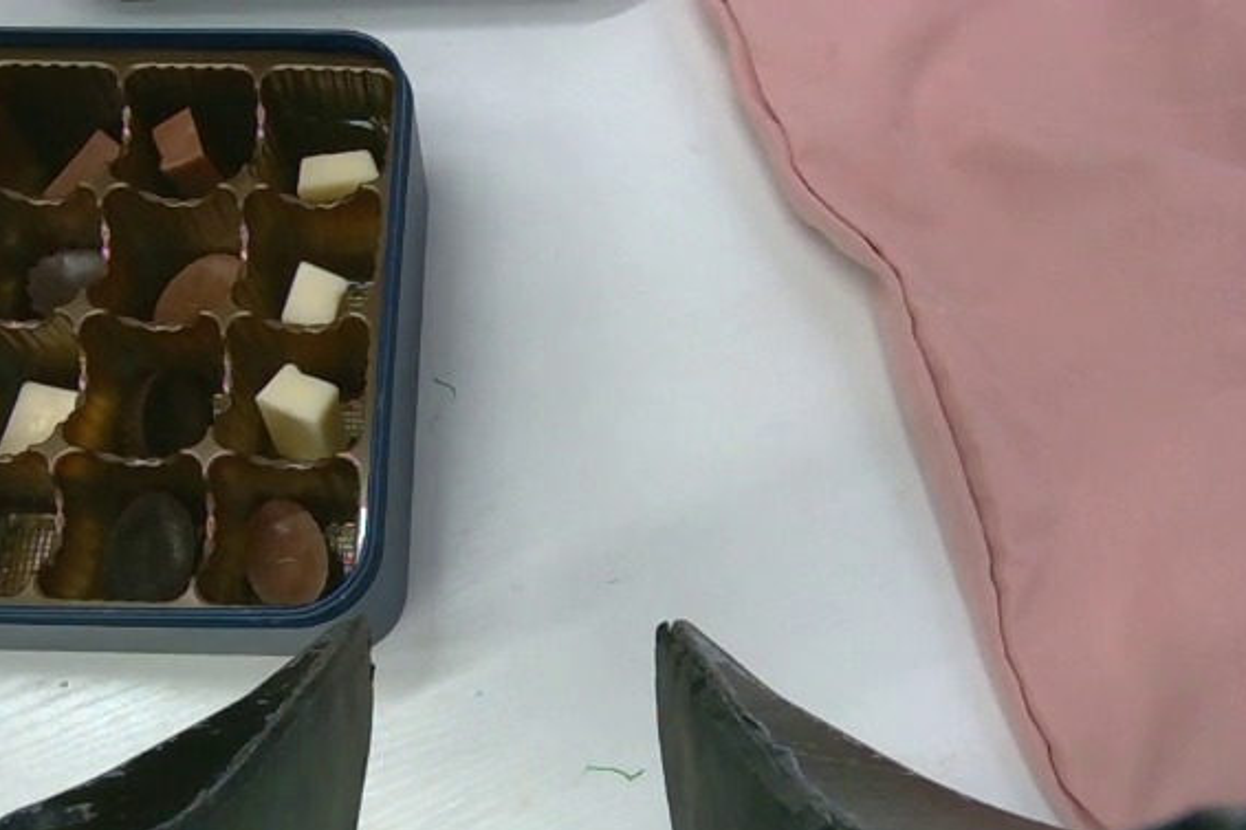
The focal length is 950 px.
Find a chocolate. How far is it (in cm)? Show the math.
Pixel: (289, 560)
Edge pixels: (247, 552), (326, 552)
Size in the image = 326 - 247 = 79 px
Real size ~ 2.3 cm
Distance from the camera = focal length * real size / size in the image = 950 * 2.3 / 79 = 27.7 cm
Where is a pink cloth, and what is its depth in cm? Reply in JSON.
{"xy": [1132, 186], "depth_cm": 30.1}
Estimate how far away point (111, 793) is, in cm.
8.1
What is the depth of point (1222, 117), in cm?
30.4
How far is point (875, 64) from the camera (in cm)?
32.1
